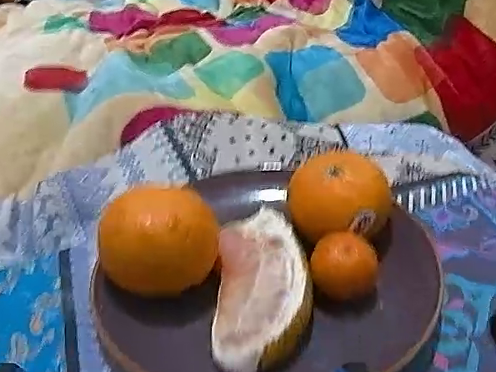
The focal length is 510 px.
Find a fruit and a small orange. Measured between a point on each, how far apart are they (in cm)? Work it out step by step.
Fruit: at (160, 233), depth ≈ 26.2 cm
Small orange: at (345, 267), depth ≈ 25.3 cm
Difference across the image ≈ 9.6 cm
Depth difference = 26.2 - 25.3 = 0.9 cm
Total distance = √(difference across the image² + depth difference²) = √(9.6² + 0.9²) = 9.6 cm
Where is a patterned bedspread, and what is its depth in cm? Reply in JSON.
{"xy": [452, 56], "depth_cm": 59.5}
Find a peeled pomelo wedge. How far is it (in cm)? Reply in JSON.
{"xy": [262, 316], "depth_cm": 24.5}
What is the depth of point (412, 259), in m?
0.274
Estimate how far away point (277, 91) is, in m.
0.582
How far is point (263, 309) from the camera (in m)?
0.247
